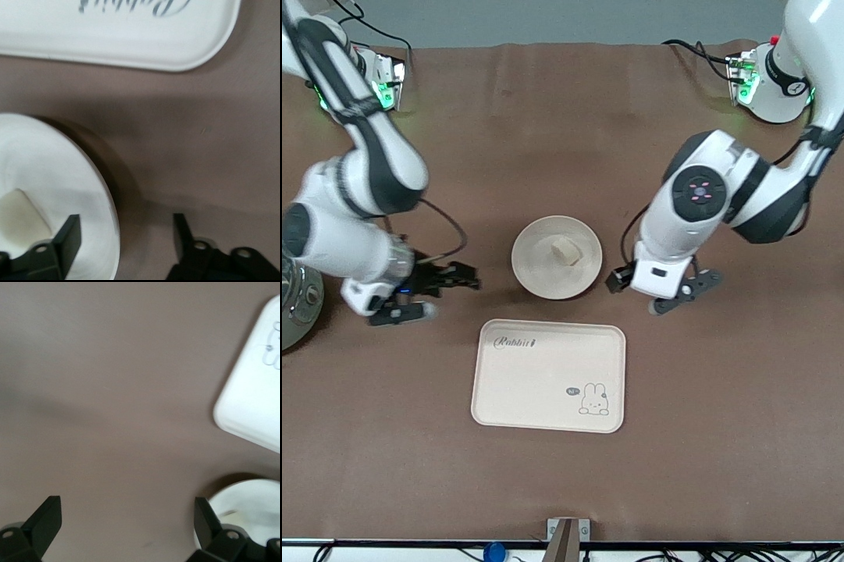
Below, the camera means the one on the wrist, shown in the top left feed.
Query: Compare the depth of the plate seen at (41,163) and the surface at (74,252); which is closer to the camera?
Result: surface at (74,252)
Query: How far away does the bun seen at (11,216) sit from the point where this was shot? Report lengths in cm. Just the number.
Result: 20.6
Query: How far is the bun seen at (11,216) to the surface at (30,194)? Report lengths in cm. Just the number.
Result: 2.4
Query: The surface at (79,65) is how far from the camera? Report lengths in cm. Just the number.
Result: 18.5
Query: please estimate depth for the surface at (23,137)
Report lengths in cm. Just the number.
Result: 20.5
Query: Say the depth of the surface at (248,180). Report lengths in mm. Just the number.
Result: 155
